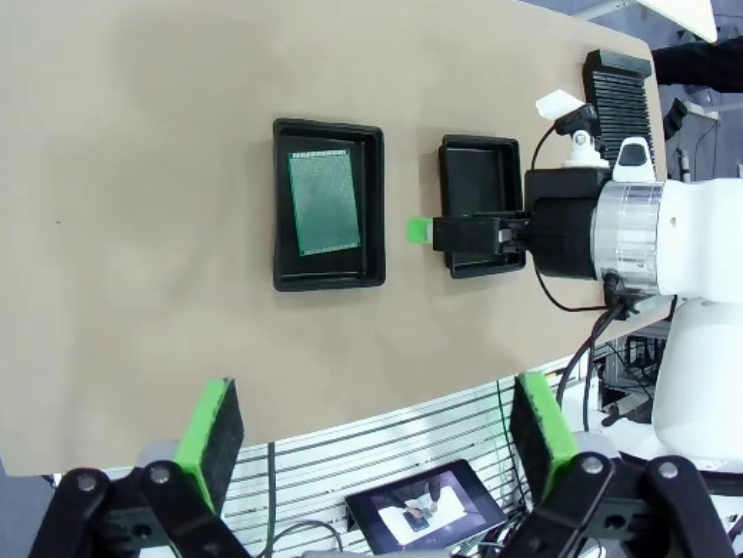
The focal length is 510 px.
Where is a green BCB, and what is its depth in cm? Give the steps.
Pixel: (322, 203)
Endpoints: (318, 152), (330, 251)
Size in pixels = sqrt((330 - 318)**2 + (251 - 152)**2) = 100 px
Actual size ~ 11.7 cm
Distance from the camera = focal length * actual size / size in pixels = 510 * 11.7 / 100 = 59.7 cm
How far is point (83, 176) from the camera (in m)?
0.47
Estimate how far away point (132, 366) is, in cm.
49.6
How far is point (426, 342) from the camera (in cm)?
67.8
